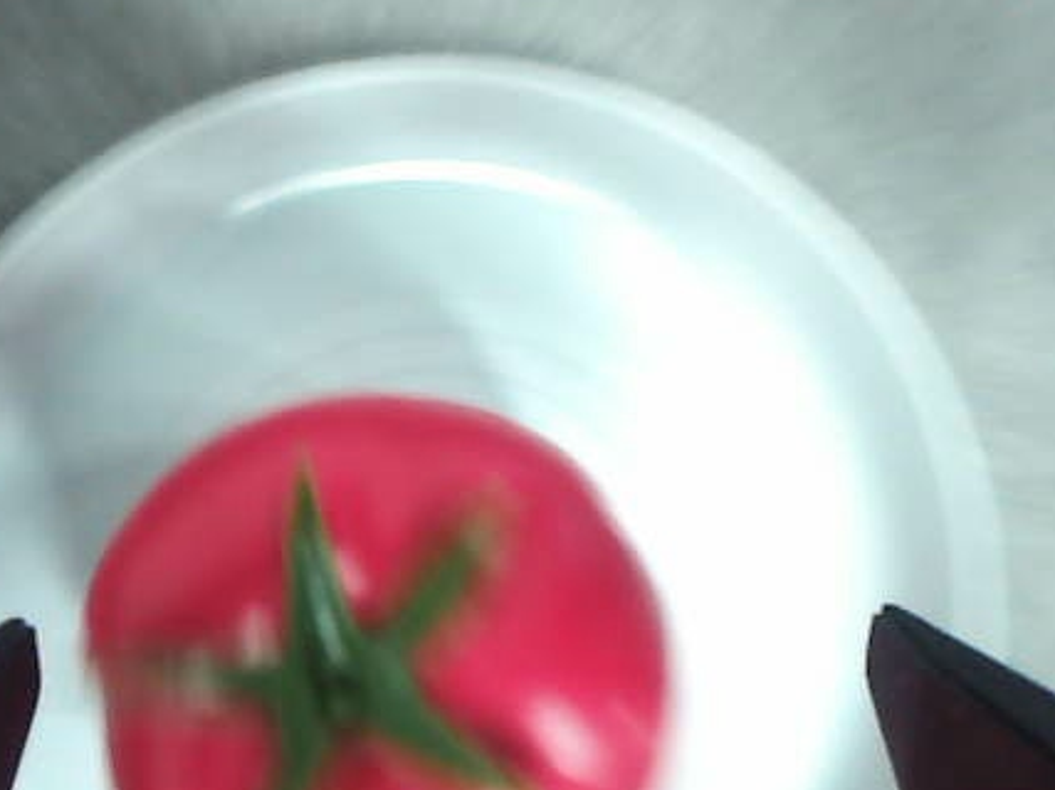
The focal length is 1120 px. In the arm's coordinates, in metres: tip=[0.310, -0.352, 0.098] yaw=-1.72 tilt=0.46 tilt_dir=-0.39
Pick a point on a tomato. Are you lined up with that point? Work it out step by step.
Tomato: pixel (391, 667)
Going straight down, the gripper lands at: (451, 624)
Error right in the picture ≈ -0.007 m
Error up in the picture ≈ -0.005 m
Picture right, in the arm's axes = (cos(yaw), sin(yaw)) = (cos(-1.72), sin(-1.72)) = (-0.149, -0.989)
Picture up, in the arm's axes = (-sin(yaw), cos(yaw)) = (0.989, -0.149)
Move = error right · picture right + error up · picture up = -0.007 · (-0.149, -0.989) + (-0.005) · (0.989, -0.149) = (-0.004, 0.008) m
Target = tip + move = (0.310, -0.352) + (-0.004, 0.008) = (0.306, -0.344) m
Distance to move = √((-0.004)² + 0.008²) = 0.009 m
Lined up (within 0.02 m)? 0.009 < 0.02, so yes
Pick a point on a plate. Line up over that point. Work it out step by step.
Plate: pixel (762, 322)
Going straight down, the gripper lands at: (451, 624)
Error right in the picture ≈ 0.061 m
Error up in the picture ≈ 0.046 m
Picture right, in the arm's axes = (cos(yaw), sin(yaw)) = (cos(-1.72), sin(-1.72)) = (-0.149, -0.989)
Picture up, in the arm's axes = (-sin(yaw), cos(yaw)) = (0.989, -0.149)
Move = error right · picture right + error up · picture up = 0.061 · (-0.149, -0.989) + 0.046 · (0.989, -0.149) = (0.036, -0.067) m
Target = tip + move = (0.310, -0.352) + (0.036, -0.067) = (0.346, -0.419) m
Distance to move = √(0.036² + (-0.067)²) = 0.076 m
Lined up to begin with (within 0.02 m)? 0.076 ≥ 0.02, so no
